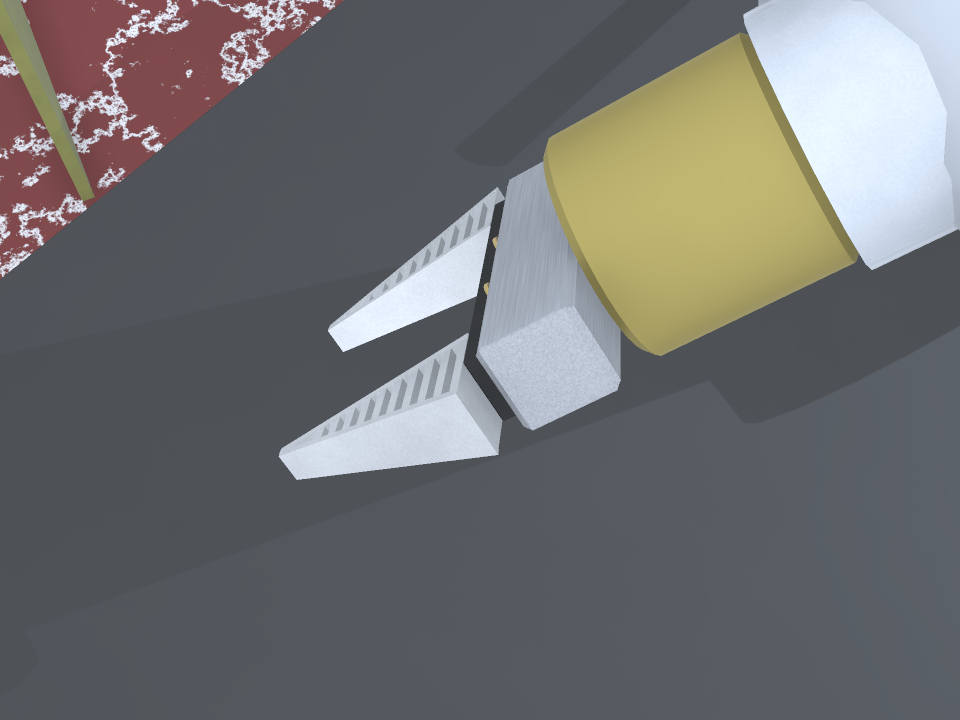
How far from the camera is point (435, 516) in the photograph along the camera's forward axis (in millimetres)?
766

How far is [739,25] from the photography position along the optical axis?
35.60 inches

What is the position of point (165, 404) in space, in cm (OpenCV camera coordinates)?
(-17.8, 2.5, 79.4)

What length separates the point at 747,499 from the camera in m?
0.771

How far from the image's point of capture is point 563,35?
0.901m

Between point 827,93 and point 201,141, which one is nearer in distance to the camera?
point 827,93

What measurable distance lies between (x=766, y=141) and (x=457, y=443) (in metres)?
0.115

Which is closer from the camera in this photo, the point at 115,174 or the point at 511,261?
the point at 511,261

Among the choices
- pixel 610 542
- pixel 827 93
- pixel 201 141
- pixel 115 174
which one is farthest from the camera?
pixel 115 174

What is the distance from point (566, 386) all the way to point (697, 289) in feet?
0.157

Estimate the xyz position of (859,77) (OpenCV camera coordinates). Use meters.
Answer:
(0.097, -0.072, 0.360)

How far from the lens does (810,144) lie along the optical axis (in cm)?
36.6

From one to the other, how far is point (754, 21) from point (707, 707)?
0.437m

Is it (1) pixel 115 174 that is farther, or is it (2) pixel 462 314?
(1) pixel 115 174

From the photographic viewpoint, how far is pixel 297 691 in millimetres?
727

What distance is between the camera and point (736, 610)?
2.444 ft

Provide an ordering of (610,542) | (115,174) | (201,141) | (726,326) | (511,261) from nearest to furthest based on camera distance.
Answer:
1. (511,261)
2. (610,542)
3. (726,326)
4. (201,141)
5. (115,174)

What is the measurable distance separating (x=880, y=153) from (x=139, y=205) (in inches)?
22.70

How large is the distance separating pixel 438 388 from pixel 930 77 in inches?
5.91

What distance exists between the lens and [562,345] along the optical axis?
1.218ft

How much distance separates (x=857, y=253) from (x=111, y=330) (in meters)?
0.523

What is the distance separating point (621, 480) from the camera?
2.543 feet

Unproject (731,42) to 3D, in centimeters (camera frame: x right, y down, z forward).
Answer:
(7.0, -8.9, 39.3)
